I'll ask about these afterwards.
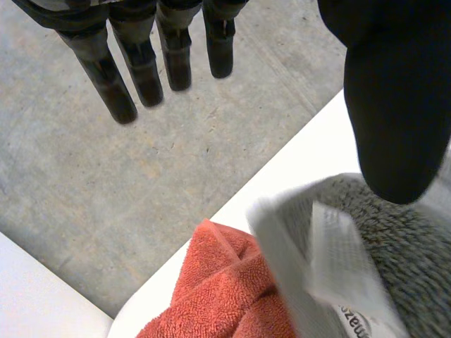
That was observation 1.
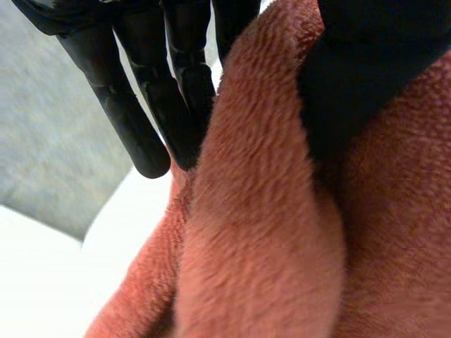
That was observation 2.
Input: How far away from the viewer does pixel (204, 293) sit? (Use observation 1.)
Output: 19.7 centimetres
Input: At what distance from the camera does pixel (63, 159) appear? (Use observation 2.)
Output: 47.6 centimetres
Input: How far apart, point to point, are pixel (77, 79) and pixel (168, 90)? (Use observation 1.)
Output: 15.4 centimetres
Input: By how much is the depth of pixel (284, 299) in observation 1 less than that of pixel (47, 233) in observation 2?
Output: 28.1 centimetres
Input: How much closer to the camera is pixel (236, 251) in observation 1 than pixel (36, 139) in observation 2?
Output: 17.5 centimetres
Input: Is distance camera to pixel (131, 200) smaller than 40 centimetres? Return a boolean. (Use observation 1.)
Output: false
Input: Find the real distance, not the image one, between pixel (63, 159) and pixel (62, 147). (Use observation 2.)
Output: 2.0 centimetres
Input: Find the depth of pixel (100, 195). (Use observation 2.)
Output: 51.6 centimetres
